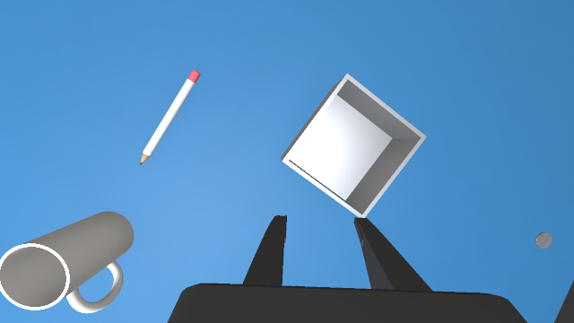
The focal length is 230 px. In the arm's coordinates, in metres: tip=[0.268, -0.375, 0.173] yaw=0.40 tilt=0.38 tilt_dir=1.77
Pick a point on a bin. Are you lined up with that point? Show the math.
Bin: pixel (352, 146)
Spot straight below the gripper: (298, 180)
Gap right in the picture ≈ 0.074 m
Gap up in the picture ≈ 0.048 m
Picture right, in the arm's axes = (cos(yaw), sin(yaw)) = (cos(0.40), sin(0.40)) = (0.921, 0.389)
Picture up, in the arm's axes = (-sin(yaw), cos(yaw)) = (-0.389, 0.921)
Move = gap right * picture right + gap up * picture up = 0.074 * (0.921, 0.389) + 0.048 * (-0.389, 0.921) = (0.049, 0.073) m
New position = tip + move = (0.268, -0.375) + (0.049, 0.073) = (0.317, -0.302) m
Length of the move = sqrt(0.049^2 + 0.073^2) = 0.088 m
Lined up (within 0.02 m)? 0.088 >= 0.02, so no
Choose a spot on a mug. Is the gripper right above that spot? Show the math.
Mug: pixel (79, 257)
Spot straight below the gripper: (298, 180)
Gap right in the picture ≈ -0.225 m
Gap up in the picture ≈ -0.065 m
Picture right, in the arm's axes = (cos(yaw), sin(yaw)) = (cos(0.40), sin(0.40)) = (0.921, 0.389)
Picture up, in the arm's axes = (-sin(yaw), cos(yaw)) = (-0.389, 0.921)
Move = gap right * picture right + gap up * picture up = -0.225 * (0.921, 0.389) + (-0.065) * (-0.389, 0.921) = (-0.182, -0.147) m
New position = tip + move = (0.268, -0.375) + (-0.182, -0.147) = (0.086, -0.522) m
Length of the move = sqrt((-0.182)^2 + (-0.147)^2) = 0.234 m
Lined up (within 0.02 m)? 0.234 >= 0.02, so no
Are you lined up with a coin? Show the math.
Coin: pixel (543, 240)
Spot straight below the gripper: (298, 180)
Gap right in the picture ≈ 0.369 m
Gap up in the picture ≈ -0.087 m
Picture right, in the arm's axes = (cos(yaw), sin(yaw)) = (cos(0.40), sin(0.40)) = (0.921, 0.389)
Picture up, in the arm's axes = (-sin(yaw), cos(yaw)) = (-0.389, 0.921)
Move = gap right * picture right + gap up * picture up = 0.369 * (0.921, 0.389) + (-0.087) * (-0.389, 0.921) = (0.374, 0.063) m
New position = tip + move = (0.268, -0.375) + (0.374, 0.063) = (0.642, -0.312) m
Length of the move = sqrt(0.374^2 + 0.063^2) = 0.379 m
Lined up (within 0.02 m)? 0.379 >= 0.02, so no
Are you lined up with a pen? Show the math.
Pen: pixel (169, 115)
Spot straight below the gripper: (298, 180)
Gap right in the picture ≈ -0.167 m
Gap up in the picture ≈ 0.083 m
Picture right, in the arm's axes = (cos(yaw), sin(yaw)) = (cos(0.40), sin(0.40)) = (0.921, 0.389)
Picture up, in the arm's axes = (-sin(yaw), cos(yaw)) = (-0.389, 0.921)
Move = gap right * picture right + gap up * picture up = -0.167 * (0.921, 0.389) + 0.083 * (-0.389, 0.921) = (-0.186, 0.011) m
New position = tip + move = (0.268, -0.375) + (-0.186, 0.011) = (0.082, -0.364) m
Length of the move = sqrt((-0.186)^2 + 0.011^2) = 0.186 m
Lined up (within 0.02 m)? 0.186 >= 0.02, so no
